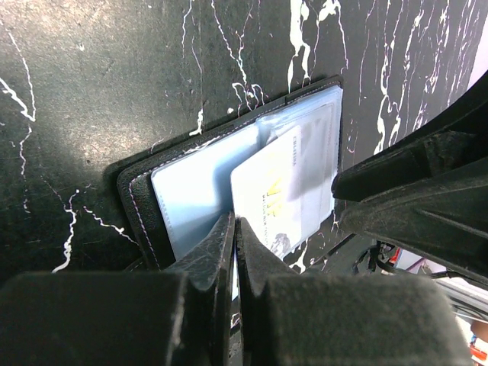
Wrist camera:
Which way, left or right, is the correct direction to pan the camera to centre the card holder at x=136, y=190?
Answer:
left
Swinging the camera left or right: which one points it more at the card holder at x=136, y=190?
Answer:
left
